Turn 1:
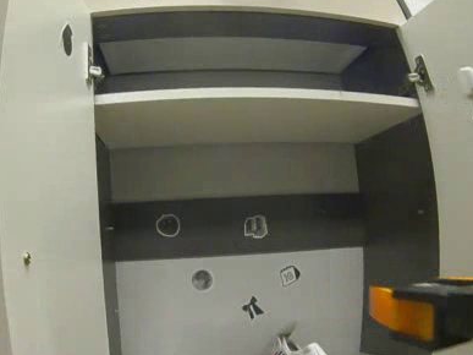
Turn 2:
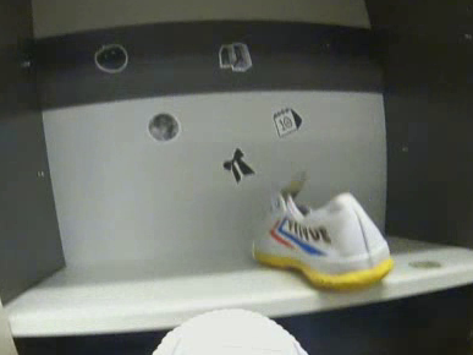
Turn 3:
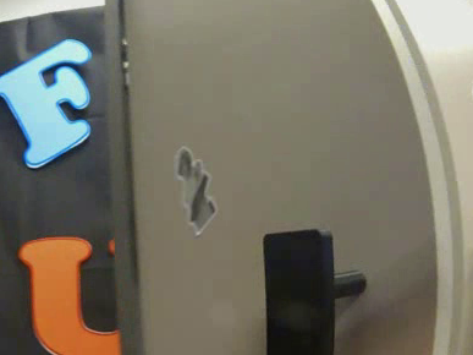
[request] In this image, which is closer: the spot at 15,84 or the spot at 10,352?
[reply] the spot at 10,352
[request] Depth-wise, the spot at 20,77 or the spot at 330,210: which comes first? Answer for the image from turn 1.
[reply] the spot at 20,77
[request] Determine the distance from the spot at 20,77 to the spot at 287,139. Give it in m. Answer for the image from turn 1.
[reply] 0.579 m
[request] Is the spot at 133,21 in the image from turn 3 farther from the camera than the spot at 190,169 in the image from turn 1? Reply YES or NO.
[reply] NO
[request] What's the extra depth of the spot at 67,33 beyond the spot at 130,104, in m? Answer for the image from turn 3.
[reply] 0.569 m
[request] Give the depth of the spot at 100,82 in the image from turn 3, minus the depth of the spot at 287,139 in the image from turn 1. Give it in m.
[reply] 0.136 m
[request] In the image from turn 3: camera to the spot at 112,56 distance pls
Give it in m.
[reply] 0.349 m
